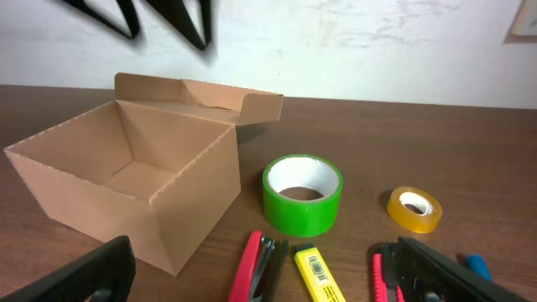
Would a gripper moving from the green-edged tape roll at pixel (303, 218) to the yellow tape roll at pixel (409, 198) need to go rightward in the frame?
Answer:
yes
If motion from the yellow tape roll at pixel (409, 198)'s position to the green-edged tape roll at pixel (303, 218)'s position continued one more equal step, would it end up to the right or left of the green-edged tape roll at pixel (303, 218)?
Answer:
left
